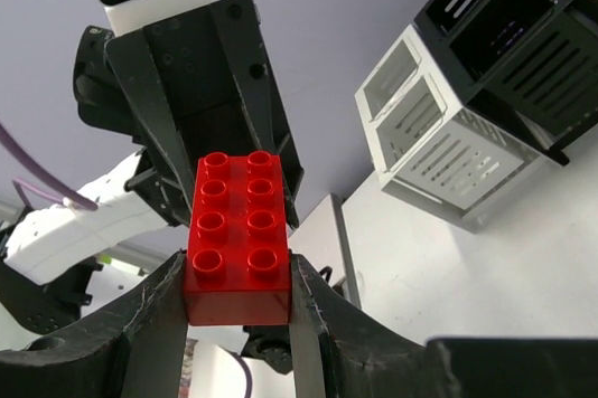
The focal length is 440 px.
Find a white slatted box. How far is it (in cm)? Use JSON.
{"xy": [448, 131], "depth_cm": 38.8}
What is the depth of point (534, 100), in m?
0.372
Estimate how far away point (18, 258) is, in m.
0.434
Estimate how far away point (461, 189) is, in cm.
44.1
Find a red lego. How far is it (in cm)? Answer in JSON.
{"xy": [236, 231], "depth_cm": 14.1}
